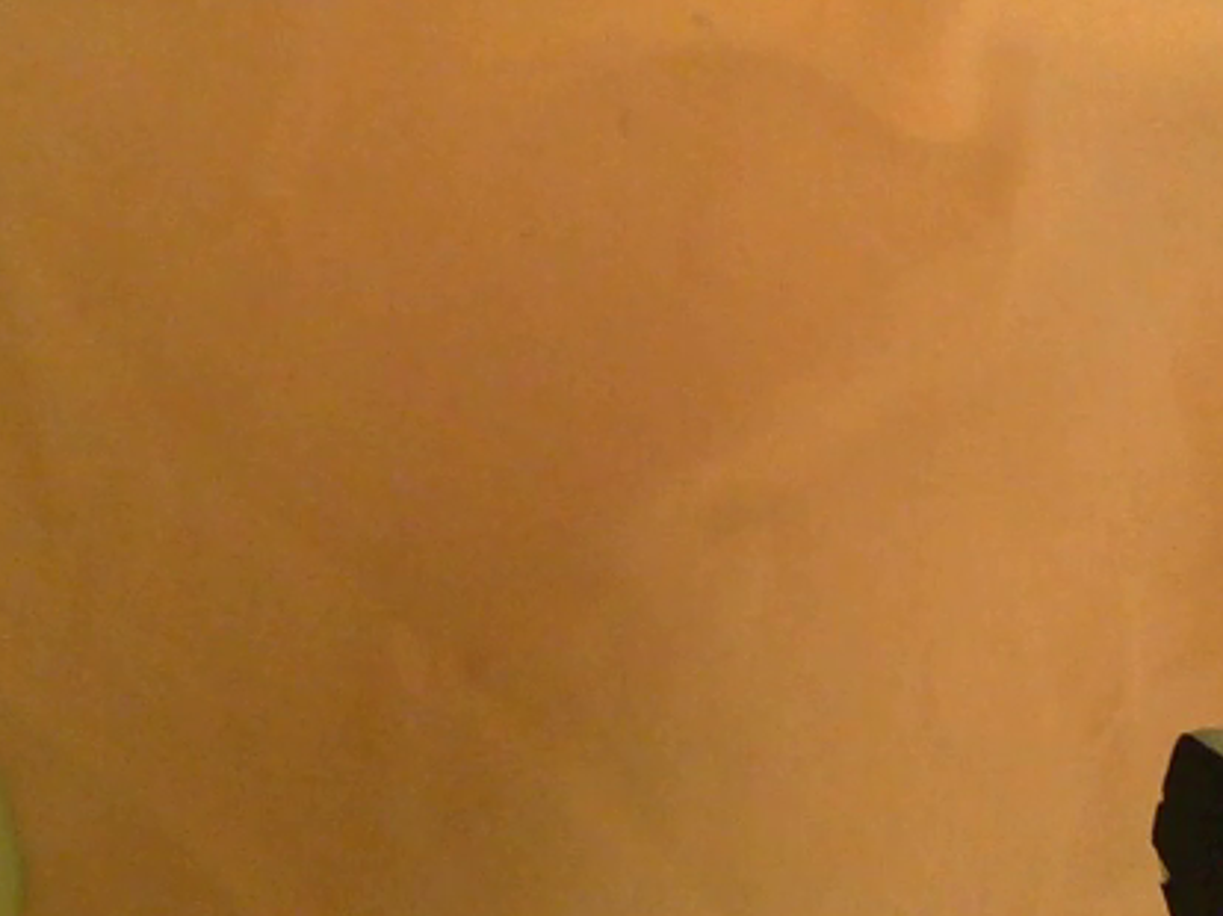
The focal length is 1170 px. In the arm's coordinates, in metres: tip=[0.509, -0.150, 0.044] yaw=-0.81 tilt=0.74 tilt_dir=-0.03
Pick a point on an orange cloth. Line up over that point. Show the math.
Orange cloth: pixel (562, 302)
Where the gripper would land: (436, 724)
Error right in the picture ≈ 0.015 m
Error up in the picture ≈ 0.043 m
Picture right, in the arm's axes = (cos(yaw), sin(yaw)) = (cos(-0.81), sin(-0.81)) = (0.689, -0.724)
Picture up, in the arm's axes = (-sin(yaw), cos(yaw)) = (0.724, 0.689)
Move = error right × picture right + error up × picture up = 0.015 × (0.689, -0.724) + 0.043 × (0.724, 0.689) = (0.041, 0.019) m
Goal = tip + move = (0.509, -0.150) + (0.041, 0.019) = (0.550, -0.131) m
Length of the move = √(0.041² + 0.019²) = 0.045 m
Lined up to begin with (within 0.02 m)? 0.045 ≥ 0.02, so no
